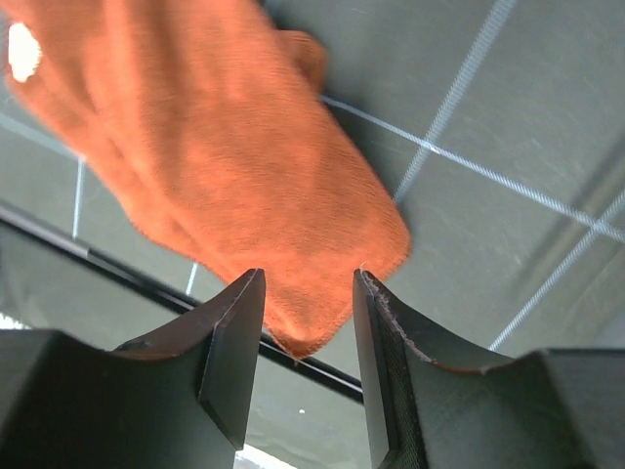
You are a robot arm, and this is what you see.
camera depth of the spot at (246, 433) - 35 centimeters
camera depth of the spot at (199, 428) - 7 centimeters
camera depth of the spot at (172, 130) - 21 centimeters
